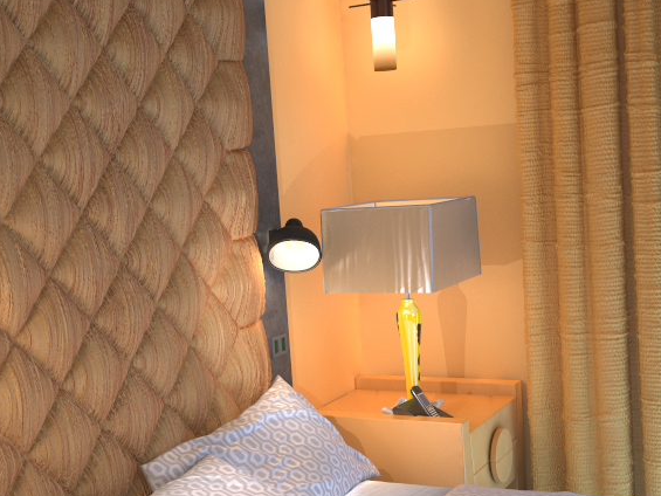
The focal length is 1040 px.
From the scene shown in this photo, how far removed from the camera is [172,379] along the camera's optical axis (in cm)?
306

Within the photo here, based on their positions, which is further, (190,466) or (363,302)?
(363,302)

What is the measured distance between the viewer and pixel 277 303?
12.1 feet

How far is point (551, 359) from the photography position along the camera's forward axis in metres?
3.90

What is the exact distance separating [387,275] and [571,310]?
0.72m

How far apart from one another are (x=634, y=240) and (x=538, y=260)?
13.9 inches

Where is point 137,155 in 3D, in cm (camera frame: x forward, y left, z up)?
(293, 55, 26)

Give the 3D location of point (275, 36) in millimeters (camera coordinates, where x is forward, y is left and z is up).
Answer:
(3833, 203, 777)

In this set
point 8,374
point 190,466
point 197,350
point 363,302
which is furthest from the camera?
point 363,302

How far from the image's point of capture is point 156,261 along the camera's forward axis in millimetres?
2984

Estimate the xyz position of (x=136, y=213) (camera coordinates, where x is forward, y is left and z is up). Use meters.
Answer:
(2.91, 0.55, 0.10)

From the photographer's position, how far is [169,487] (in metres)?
2.81

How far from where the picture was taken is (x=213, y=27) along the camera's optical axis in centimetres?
331

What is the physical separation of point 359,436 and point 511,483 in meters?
0.75

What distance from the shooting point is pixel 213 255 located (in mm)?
3254

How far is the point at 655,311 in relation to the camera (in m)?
3.64

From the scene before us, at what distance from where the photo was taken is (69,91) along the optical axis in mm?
2715

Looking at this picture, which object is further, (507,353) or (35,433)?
(507,353)

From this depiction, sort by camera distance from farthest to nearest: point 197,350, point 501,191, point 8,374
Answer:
1. point 501,191
2. point 197,350
3. point 8,374

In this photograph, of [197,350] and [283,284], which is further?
[283,284]

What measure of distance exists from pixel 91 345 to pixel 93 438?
0.25 meters

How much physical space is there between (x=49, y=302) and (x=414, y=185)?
1.98 m

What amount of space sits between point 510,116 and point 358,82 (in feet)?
2.17
